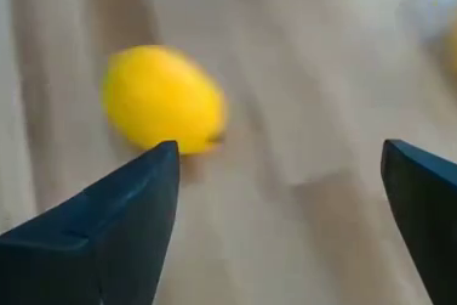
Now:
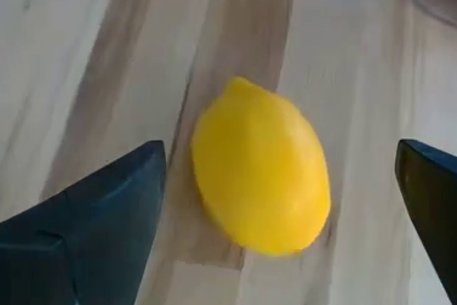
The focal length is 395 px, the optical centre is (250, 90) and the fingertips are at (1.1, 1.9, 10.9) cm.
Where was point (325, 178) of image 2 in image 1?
[208, 81]
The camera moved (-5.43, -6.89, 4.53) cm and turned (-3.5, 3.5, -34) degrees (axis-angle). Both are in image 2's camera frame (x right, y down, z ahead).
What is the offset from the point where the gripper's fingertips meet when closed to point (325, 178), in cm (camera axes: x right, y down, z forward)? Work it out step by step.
In image 1: (208, 81)
Lens distortion: small
With the camera's turn undone = (208, 81) rotated by (3.5, -3.5, 34) degrees = (204, 29)
Parallax in y = 29 - 178 = -149 px
Pixels from centre = 29 - 90 = -61 px
Depth = (focal length × move down - pixels from centre × move ahead) / parallax = (395 × (-6.89) - (-61) × 4.53) / (-149) = (-2721.55 - (-276.33)) / (-149) = -2445.22 / (-149) = 16.4 cm
Right of the camera = (x - centre x) × depth / focal length = (325 - 250) × 16.4 / 395 = 3.1 cm
Down from the camera = (y - centre y) × depth / focal length = (178 - 90) × 16.4 / 395 = 3.7 cm
Offset = (right, down, depth) - fingertips = (3.1, 3.7, 16.4) - (1.1, 1.9, 10.9) = (2.0, 1.8, 5.5) cm
Between the fingers? no
